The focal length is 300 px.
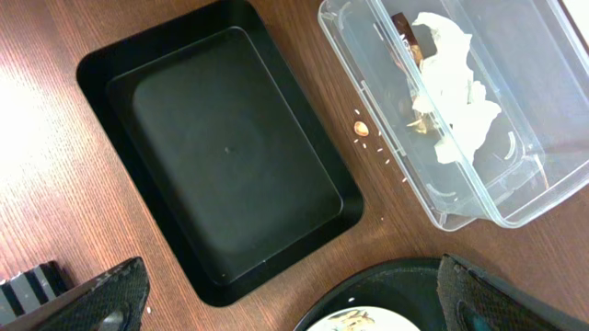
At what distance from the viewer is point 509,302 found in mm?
65

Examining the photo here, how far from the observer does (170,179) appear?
0.316 meters

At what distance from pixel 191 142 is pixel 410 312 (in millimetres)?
317

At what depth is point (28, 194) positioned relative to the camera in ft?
0.950

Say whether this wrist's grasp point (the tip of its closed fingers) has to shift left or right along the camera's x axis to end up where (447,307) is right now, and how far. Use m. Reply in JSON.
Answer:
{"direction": "right", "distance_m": 0.047}

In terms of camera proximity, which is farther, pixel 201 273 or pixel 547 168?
pixel 547 168

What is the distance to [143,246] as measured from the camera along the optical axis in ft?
0.996

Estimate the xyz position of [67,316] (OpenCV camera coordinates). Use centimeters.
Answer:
(-4.8, 3.2, 6.2)

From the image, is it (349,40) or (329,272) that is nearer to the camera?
(329,272)

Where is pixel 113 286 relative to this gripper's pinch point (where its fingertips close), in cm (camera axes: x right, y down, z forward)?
(-4.6, -0.2, -1.8)

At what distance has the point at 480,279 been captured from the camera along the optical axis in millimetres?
74

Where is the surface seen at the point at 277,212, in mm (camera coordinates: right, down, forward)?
(-20, 52, 333)

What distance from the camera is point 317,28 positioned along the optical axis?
37.0cm

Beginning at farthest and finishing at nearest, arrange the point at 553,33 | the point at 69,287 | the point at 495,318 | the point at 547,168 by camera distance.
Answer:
the point at 547,168 → the point at 553,33 → the point at 69,287 → the point at 495,318

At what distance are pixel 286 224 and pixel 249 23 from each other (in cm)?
23.0

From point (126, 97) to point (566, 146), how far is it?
0.512 m

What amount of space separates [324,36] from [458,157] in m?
0.215

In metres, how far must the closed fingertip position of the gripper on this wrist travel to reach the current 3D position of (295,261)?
0.224

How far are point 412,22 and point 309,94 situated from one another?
0.176 metres

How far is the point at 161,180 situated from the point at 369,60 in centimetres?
28.3

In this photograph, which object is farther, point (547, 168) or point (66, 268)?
point (547, 168)

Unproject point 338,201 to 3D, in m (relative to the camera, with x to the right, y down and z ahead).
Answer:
(0.050, 0.042, 0.348)

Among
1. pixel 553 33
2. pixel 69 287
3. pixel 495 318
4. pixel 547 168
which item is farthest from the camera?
pixel 547 168

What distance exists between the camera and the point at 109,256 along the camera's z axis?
297 mm

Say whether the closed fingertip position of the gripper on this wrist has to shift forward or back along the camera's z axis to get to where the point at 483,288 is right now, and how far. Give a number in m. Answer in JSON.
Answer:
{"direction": "back", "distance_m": 0.023}

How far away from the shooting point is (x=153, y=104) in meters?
0.321

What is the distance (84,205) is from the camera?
0.298 meters
